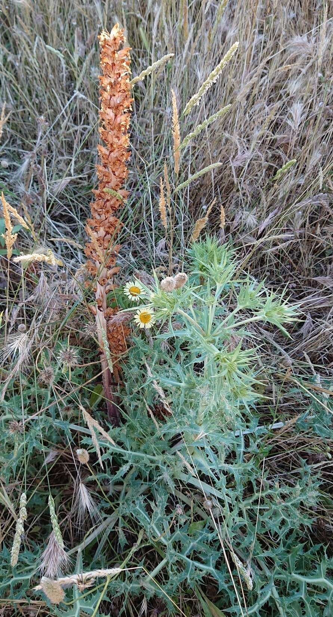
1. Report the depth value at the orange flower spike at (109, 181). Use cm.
71 cm
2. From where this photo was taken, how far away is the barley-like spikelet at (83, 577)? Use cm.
57 cm
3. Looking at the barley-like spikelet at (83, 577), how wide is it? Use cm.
1 cm
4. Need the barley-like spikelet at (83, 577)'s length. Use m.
0.11 m
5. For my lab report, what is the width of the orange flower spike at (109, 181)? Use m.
0.04 m
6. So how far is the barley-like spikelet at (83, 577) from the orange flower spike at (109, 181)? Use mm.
466 mm
